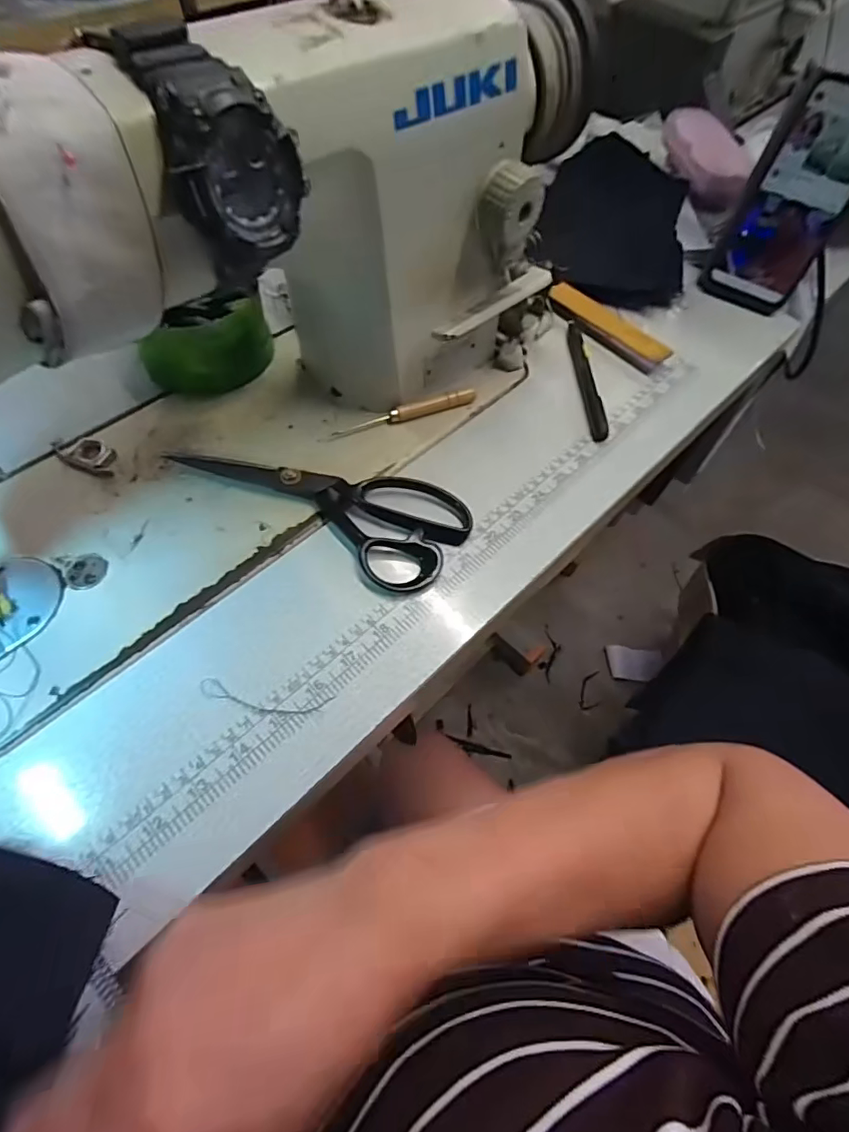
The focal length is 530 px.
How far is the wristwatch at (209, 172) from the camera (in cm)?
21.9
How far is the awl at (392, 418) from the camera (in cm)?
40.4
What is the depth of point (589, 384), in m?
0.43
